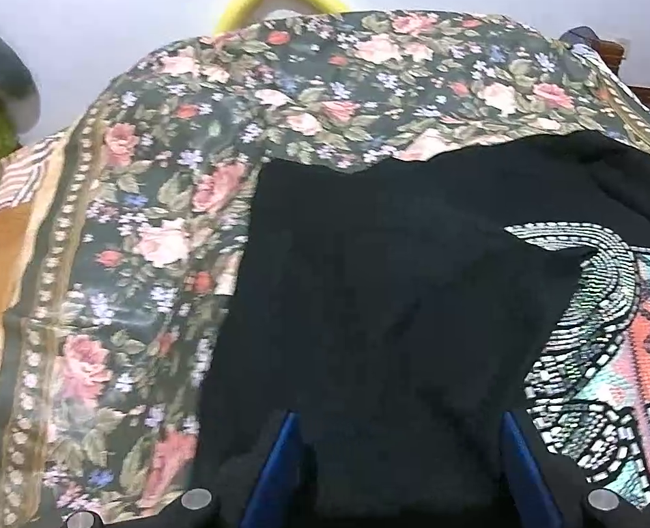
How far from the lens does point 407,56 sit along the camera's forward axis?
0.49m

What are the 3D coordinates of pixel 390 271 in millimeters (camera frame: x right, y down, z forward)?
(29, 3, 185)

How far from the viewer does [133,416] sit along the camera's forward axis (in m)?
0.28

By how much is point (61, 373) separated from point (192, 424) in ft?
0.57

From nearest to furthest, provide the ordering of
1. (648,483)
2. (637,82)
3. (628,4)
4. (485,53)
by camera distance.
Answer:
(648,483), (485,53), (628,4), (637,82)

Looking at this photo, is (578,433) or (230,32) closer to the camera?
(578,433)

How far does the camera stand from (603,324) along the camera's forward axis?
141mm

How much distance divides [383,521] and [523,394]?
0.07 metres

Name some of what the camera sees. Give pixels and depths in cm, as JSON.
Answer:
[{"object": "black T-shirt", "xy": [399, 309], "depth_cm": 17.0}, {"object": "floral bedspread", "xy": [140, 253], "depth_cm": 36.8}]

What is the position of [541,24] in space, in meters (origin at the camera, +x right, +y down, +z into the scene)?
(0.708, -0.884, 1.171)

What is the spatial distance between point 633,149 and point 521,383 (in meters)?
0.20

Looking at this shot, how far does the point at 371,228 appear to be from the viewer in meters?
0.21

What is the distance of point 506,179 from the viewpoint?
0.22 metres

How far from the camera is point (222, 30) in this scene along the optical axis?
1119 mm

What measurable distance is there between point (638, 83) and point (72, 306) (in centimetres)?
202.5

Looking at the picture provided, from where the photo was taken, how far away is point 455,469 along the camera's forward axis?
0.413 ft

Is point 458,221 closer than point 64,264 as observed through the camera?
Yes

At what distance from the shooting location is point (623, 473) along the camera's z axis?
10.5 cm
